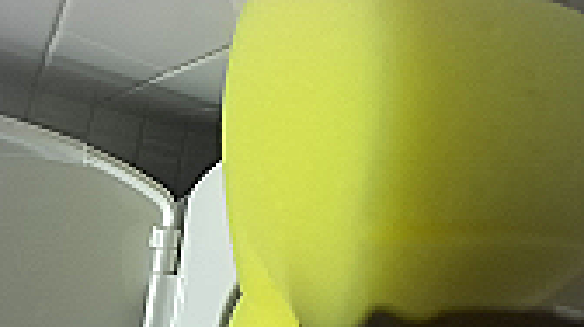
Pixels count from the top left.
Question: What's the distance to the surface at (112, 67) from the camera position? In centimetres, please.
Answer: 29.1 centimetres

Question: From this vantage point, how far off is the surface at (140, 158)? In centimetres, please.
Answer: 56.4 centimetres

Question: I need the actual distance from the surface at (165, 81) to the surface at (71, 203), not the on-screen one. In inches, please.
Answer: 5.6 inches

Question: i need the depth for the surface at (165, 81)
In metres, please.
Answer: 0.304 metres

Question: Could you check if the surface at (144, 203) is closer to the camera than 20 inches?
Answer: yes

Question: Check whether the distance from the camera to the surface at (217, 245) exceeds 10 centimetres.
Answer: yes

